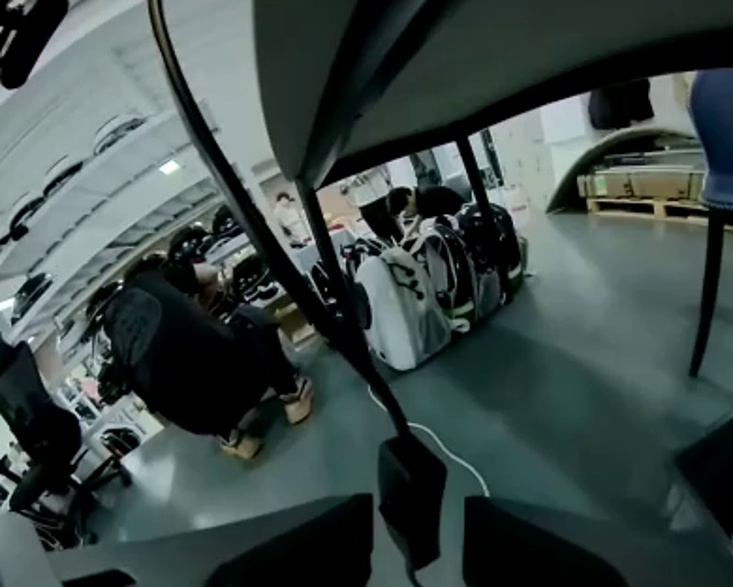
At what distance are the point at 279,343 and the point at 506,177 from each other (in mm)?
3404

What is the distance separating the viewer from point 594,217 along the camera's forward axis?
1.663m

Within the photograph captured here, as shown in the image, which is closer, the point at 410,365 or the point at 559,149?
the point at 410,365

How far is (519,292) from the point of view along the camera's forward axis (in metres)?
1.150

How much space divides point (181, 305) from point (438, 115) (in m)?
0.902

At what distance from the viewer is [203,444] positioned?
120.9 cm

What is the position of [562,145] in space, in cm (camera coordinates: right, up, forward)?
(181.5, 154.4, 232.2)

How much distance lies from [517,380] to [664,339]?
46.2 centimetres

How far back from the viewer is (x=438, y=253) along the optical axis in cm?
97.6

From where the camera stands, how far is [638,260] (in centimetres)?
95.3

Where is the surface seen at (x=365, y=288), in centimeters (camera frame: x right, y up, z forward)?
(-0.3, 1.7, 97.3)

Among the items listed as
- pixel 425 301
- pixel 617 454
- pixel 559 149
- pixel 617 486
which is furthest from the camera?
pixel 559 149

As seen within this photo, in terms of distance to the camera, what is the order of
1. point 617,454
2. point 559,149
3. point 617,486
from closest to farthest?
1. point 617,486
2. point 617,454
3. point 559,149

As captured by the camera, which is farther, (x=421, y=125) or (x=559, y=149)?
(x=559, y=149)

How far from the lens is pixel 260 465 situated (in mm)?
882

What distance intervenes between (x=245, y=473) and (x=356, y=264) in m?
1.076

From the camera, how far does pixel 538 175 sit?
2.736m

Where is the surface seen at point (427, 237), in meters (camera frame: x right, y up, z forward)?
(0.206, 0.195, 0.977)

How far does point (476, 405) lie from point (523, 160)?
3.184m

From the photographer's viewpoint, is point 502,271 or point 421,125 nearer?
point 421,125

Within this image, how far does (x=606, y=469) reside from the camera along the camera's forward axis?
35.3 cm

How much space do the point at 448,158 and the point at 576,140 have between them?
2.690m

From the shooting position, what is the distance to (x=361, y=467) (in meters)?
0.674
